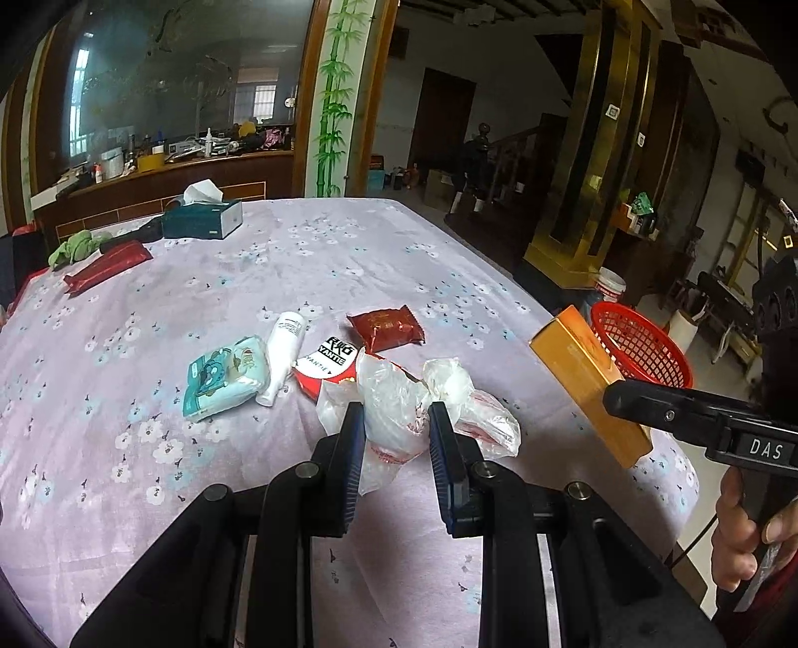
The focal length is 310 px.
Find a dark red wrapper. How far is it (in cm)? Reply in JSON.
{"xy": [387, 327], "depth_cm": 28.5}
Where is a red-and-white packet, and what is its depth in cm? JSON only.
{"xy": [329, 364], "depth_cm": 23.4}
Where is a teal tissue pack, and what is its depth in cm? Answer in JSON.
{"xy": [225, 374], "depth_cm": 19.7}
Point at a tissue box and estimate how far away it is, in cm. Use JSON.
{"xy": [205, 215], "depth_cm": 43.0}
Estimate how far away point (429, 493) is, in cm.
18.8
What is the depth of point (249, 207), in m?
0.608
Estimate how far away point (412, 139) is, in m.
4.176
